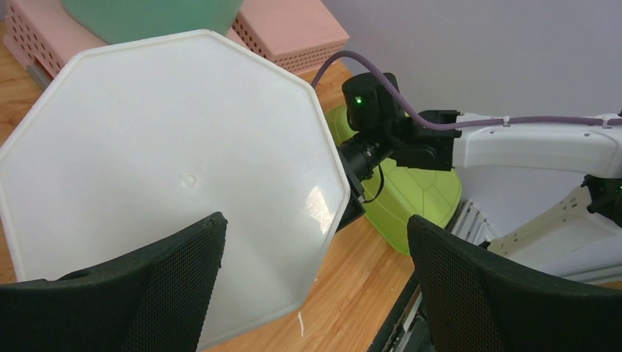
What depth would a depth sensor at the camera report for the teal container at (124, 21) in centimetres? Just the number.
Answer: 36.6
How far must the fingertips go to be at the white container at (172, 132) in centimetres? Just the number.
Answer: 8.6
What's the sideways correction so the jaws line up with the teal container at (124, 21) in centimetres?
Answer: left 23.0
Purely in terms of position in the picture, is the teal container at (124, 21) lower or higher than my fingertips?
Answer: higher
